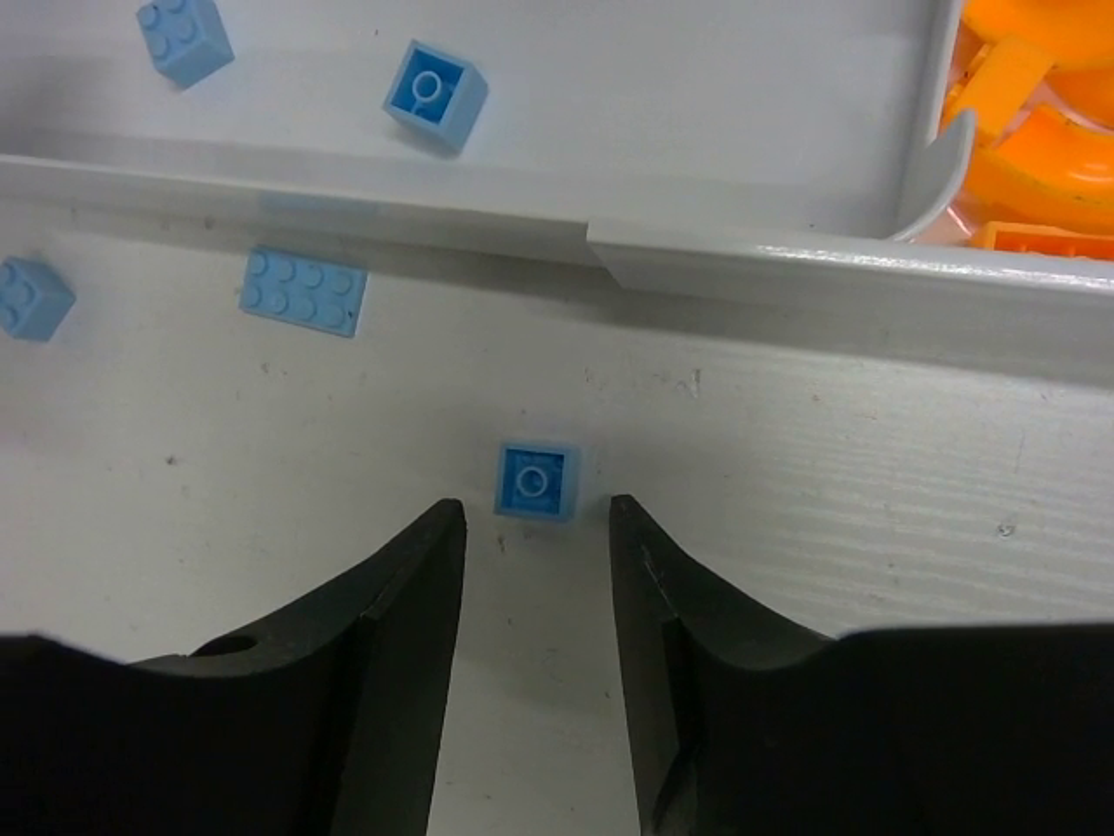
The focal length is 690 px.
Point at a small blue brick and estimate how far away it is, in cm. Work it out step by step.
Position in the image: (439, 91)
Edge pixels: (395, 77), (478, 114)
Size in pixels = √((478 - 395)² + (114 - 77)²) = 91 px
Physical size ≈ 1.9 cm
Depth = focal length · physical size / size in pixels = 690 · 1.9 / 91 = 14.4 cm
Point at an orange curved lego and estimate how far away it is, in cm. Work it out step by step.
Position in the image: (1050, 173)
Edge pixels: (1037, 219), (1055, 109)
Size in pixels = √((1055 - 1037)² + (219 - 109)²) = 111 px
Physical size ≈ 1.9 cm
Depth = focal length · physical size / size in pixels = 690 · 1.9 / 111 = 11.8 cm
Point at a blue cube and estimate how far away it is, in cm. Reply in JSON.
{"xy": [183, 30], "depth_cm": 15.8}
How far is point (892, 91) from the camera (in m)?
0.133
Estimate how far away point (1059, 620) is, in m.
0.132
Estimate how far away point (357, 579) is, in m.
0.098
